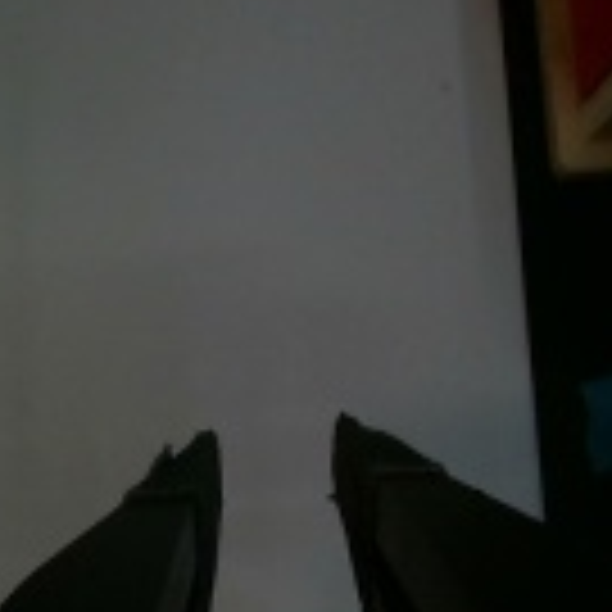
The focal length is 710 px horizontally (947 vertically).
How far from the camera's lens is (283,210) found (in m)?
0.233

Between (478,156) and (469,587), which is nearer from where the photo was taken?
(469,587)

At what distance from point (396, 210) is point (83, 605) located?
175 mm

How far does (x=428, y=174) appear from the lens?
0.796ft

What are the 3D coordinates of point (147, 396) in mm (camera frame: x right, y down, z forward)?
(-49, 21, 216)

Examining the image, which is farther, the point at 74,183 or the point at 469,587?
the point at 74,183

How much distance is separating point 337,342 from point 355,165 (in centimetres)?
4.5

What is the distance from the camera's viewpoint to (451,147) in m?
0.245

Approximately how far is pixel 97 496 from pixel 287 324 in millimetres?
72

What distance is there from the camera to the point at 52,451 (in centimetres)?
20.9

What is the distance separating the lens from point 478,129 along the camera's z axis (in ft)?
0.814

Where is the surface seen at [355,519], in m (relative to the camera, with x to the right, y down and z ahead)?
(0.009, 0.030, 0.132)

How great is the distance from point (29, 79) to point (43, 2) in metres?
0.020

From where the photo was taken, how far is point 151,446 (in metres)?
0.214

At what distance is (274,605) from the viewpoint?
21.3cm

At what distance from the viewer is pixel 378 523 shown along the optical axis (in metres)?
0.116

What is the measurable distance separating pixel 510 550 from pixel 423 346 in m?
0.143

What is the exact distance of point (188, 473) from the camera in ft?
0.387

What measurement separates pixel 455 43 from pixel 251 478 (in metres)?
0.130

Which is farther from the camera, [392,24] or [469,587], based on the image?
[392,24]

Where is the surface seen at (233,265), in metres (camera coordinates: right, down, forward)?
(-0.023, -0.009, 0.227)
